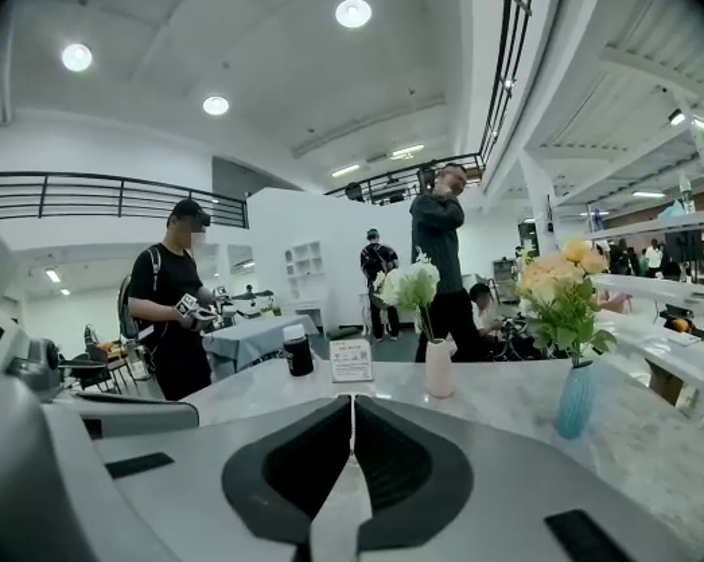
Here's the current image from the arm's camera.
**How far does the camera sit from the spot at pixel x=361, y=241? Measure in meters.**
3.777 meters.

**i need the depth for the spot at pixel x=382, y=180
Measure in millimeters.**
5184 millimeters.

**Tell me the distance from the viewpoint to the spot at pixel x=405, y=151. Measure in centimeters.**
511.7 centimeters.

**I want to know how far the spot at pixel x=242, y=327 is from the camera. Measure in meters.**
1.536 meters.

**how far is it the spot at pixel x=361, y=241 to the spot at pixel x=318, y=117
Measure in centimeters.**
389.2 centimeters.

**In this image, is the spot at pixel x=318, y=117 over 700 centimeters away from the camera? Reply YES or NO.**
NO.

